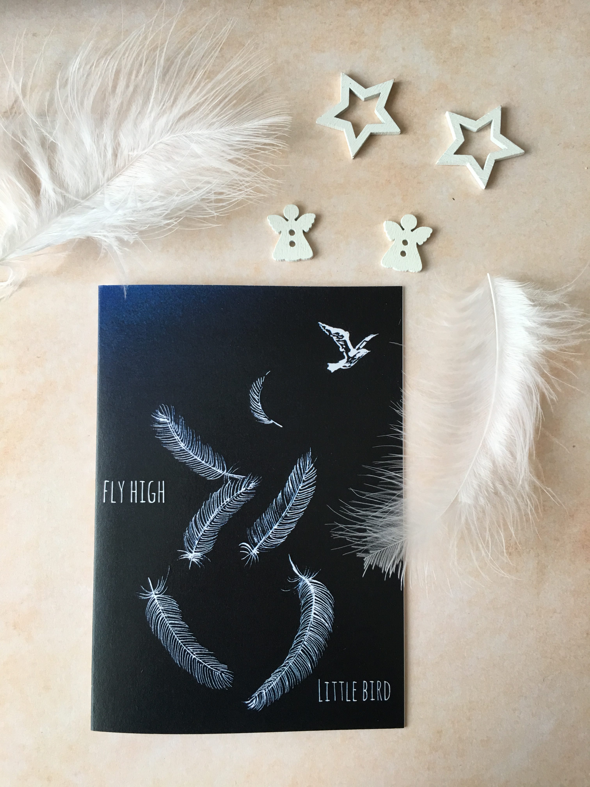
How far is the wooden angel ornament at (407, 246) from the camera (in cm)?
23.3
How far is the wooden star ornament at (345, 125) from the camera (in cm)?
23.5
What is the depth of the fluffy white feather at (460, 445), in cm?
22.2
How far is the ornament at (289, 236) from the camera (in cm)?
23.3
